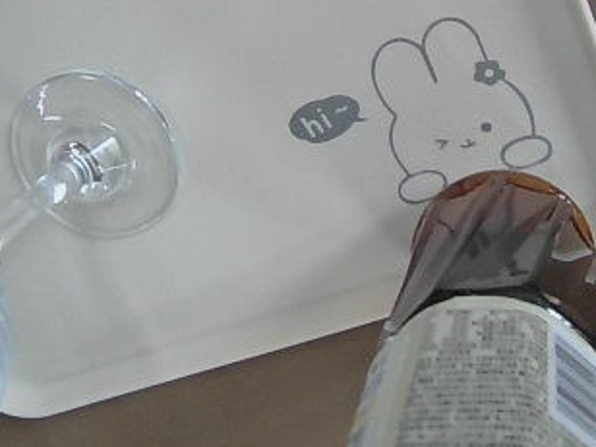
Looking at this photo, is point (x=26, y=424) or point (x=509, y=33) farther from where the picture was taken? Answer: point (x=26, y=424)
I'd like the distance from the camera to point (x=393, y=169). I need it in centimeters. Answer: 33.4 cm
Depth comparison between point (x=28, y=84) and point (x=529, y=316): which is farther? Answer: point (x=28, y=84)
How far would I have to move to get from point (x=26, y=424) to point (x=28, y=84) in a straight line (centimeters)? Answer: 16.6 cm
depth from camera for point (x=370, y=72)
I need it in centimeters. Answer: 32.1 cm
For the log: distance between point (x=529, y=316) and point (x=370, y=72) (centimeters)? Answer: 13.7 cm
dist point (x=509, y=33) to point (x=595, y=200) (centimeters)? Answer: 6.9 cm
